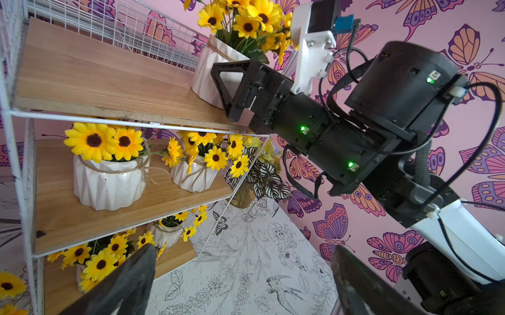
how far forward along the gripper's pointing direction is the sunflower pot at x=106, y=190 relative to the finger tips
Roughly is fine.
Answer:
12 cm
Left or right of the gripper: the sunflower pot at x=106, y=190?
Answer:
left
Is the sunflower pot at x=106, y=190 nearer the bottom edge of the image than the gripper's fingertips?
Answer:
no
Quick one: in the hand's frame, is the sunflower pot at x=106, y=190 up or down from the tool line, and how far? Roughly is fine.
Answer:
down by 5 cm
